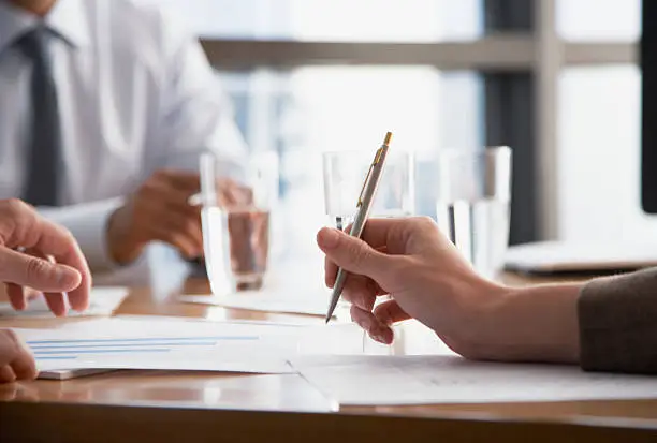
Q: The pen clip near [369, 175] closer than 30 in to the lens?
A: No
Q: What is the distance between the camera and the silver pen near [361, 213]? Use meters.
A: The silver pen near [361, 213] sits about 1.024 m away.
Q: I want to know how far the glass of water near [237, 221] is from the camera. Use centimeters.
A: Looks like 136.3 cm.
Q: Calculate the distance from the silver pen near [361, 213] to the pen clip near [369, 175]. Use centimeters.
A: roughly 2.8 cm
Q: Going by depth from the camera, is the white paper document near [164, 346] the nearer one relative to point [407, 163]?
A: Yes
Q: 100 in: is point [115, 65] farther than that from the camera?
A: No
